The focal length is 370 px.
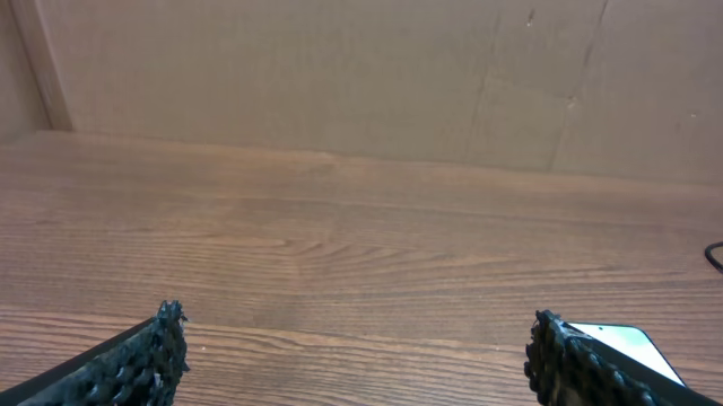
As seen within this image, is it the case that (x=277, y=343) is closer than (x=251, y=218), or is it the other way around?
(x=277, y=343)

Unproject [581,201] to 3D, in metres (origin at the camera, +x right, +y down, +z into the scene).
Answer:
(0.321, -0.003, 0.535)

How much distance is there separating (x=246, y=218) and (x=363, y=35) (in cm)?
31.4

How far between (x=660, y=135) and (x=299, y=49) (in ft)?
1.95

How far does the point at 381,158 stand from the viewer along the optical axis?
61.9 cm

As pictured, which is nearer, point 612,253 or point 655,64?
point 612,253

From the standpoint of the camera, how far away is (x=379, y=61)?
552mm

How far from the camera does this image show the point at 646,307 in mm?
351

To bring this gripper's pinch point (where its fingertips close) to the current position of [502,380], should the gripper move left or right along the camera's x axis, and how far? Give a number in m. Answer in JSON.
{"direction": "right", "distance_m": 0.105}

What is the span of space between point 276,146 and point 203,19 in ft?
0.69

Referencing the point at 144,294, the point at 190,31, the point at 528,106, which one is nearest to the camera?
the point at 144,294

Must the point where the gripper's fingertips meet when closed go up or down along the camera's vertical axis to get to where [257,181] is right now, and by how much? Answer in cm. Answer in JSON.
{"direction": "up", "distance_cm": 6.6}

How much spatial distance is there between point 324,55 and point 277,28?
0.08 metres

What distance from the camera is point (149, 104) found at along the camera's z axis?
0.59 metres

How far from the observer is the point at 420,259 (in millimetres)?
390

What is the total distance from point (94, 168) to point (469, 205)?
0.53 metres

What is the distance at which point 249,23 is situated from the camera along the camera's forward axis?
1.745 ft

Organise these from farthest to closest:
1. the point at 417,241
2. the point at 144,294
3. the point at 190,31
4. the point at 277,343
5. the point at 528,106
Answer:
the point at 528,106 > the point at 190,31 > the point at 417,241 > the point at 144,294 > the point at 277,343

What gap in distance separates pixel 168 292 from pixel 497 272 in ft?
1.04

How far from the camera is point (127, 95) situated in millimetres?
588

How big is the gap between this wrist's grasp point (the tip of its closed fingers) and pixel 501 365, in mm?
235

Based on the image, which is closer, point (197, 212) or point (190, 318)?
point (190, 318)

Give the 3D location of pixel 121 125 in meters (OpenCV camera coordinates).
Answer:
(-0.405, -0.131, 0.612)

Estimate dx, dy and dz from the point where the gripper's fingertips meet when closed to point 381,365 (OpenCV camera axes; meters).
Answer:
(0.015, 0.089, 0.181)

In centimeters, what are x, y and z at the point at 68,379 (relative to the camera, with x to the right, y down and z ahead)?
(-4.9, 2.9, 6.1)

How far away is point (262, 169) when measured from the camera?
54.8 cm

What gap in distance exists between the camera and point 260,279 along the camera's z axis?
1.141 feet
